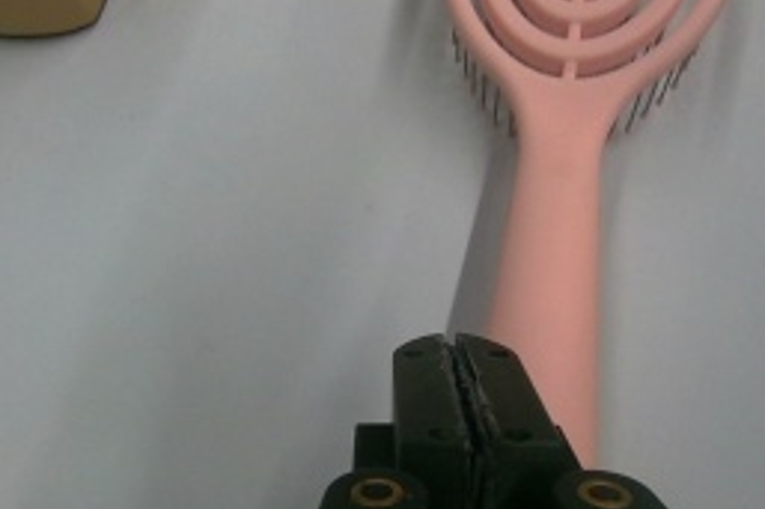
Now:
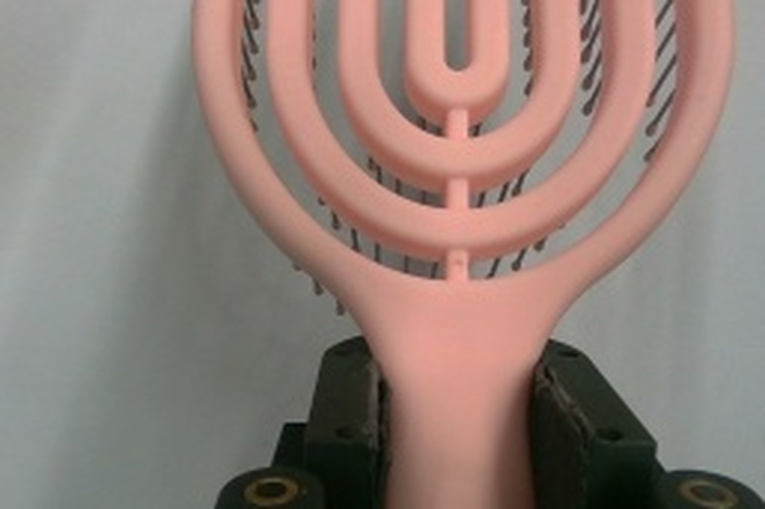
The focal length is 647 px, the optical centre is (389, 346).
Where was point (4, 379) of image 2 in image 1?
[176, 153]
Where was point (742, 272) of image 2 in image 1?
[763, 105]
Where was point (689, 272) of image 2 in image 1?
[718, 103]
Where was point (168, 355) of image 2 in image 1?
[298, 142]
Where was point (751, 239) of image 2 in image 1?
out of view
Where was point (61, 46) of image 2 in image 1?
out of view
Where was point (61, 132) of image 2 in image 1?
out of view
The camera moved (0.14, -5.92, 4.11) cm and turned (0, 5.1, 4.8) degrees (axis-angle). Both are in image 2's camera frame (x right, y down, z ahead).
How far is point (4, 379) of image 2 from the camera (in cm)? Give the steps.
In image 1: (176, 153)
Lens distortion: small
Without the rotation = (176, 153) rotated by (0, -5.1, -4.8) degrees = (94, 168)
Disparity in y = 168 - 379 = -211 px
Pixels from centre = 168 - 346 = -178 px
Depth = (focal length · move down - pixels from centre · move ahead) / disparity = (647 · (-5.92) - (-178) · 4.11) / (-211) = (-3830.24 - (-731.58)) / (-211) = -3098.66 / (-211) = 14.7 cm
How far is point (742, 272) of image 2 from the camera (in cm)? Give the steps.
In image 1: (763, 105)
Lens distortion: small
Without the rotation = (763, 105) rotated by (0, -5.1, -4.8) degrees = (670, 89)
Disparity in y = 89 - 272 = -183 px
Pixels from centre = 89 - 346 = -257 px
Depth = (focal length · move down - pixels from centre · move ahead) / disparity = (647 · (-5.92) - (-257) · 4.11) / (-183) = (-3830.24 - (-1056.27)) / (-183) = -2773.97 / (-183) = 15.2 cm
